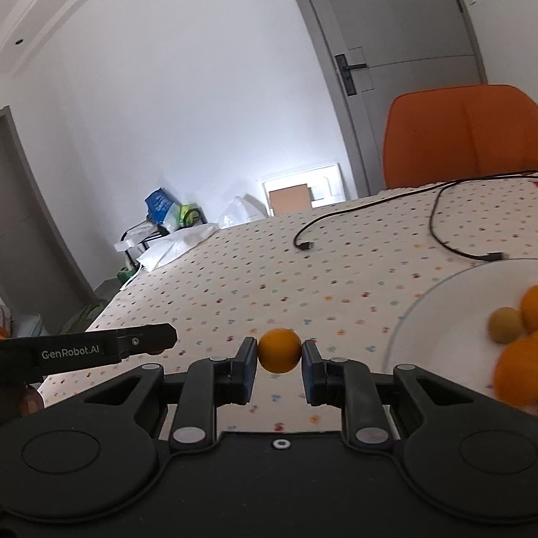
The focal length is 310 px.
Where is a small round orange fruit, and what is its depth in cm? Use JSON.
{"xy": [280, 344], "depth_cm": 12.6}
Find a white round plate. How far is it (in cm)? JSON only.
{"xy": [440, 335], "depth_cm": 19.4}
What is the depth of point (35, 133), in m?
1.842
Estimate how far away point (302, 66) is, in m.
1.394
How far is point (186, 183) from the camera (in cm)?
192.2
